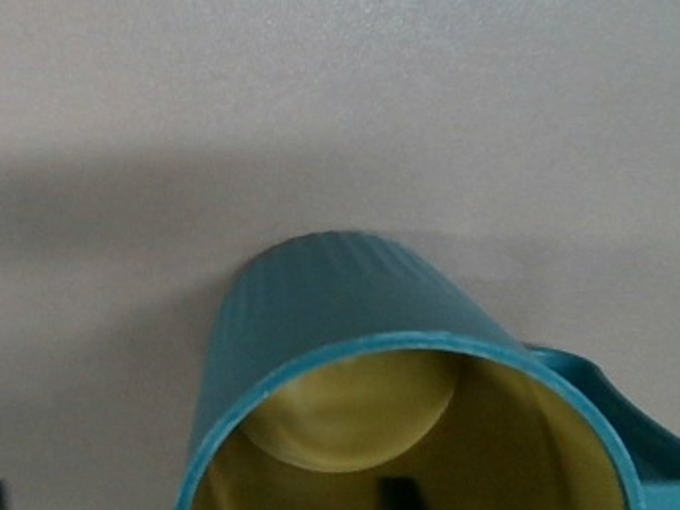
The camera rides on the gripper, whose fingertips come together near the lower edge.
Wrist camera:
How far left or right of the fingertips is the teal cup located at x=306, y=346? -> Right by 21 mm.
